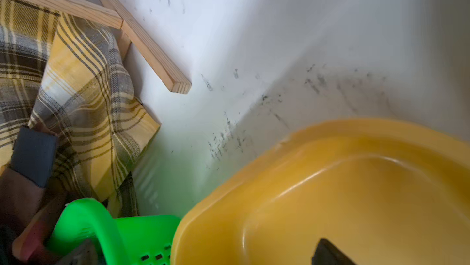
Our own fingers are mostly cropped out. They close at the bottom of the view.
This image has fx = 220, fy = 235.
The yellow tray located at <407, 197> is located 10.9 centimeters from the end effector's fingertips.
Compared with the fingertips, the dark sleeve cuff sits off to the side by 18.7 centimeters to the left.
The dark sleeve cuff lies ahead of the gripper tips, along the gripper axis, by 14.4 centimeters.
